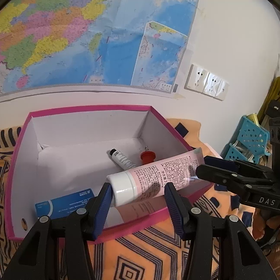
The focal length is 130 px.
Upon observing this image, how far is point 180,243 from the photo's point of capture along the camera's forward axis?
0.178 m

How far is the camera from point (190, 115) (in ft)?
1.559

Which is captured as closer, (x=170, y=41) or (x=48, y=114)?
(x=48, y=114)

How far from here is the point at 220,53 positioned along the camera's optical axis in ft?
1.109

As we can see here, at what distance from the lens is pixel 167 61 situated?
1.029 feet

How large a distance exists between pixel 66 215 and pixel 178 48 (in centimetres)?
45.1

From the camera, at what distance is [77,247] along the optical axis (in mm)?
42

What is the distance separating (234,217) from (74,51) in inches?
13.91

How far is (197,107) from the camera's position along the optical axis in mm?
461

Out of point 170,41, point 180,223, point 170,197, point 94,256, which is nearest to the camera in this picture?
point 180,223

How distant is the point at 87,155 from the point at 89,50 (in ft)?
0.800

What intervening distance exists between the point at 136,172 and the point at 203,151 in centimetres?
38.6

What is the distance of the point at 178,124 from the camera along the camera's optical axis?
434mm

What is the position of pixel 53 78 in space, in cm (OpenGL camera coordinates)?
(-19.3, 14.4, -23.1)

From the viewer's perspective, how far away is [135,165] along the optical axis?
0.907ft

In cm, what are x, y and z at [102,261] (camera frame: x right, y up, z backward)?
(-5.7, -18.1, -13.2)

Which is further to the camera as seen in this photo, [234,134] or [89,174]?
[234,134]
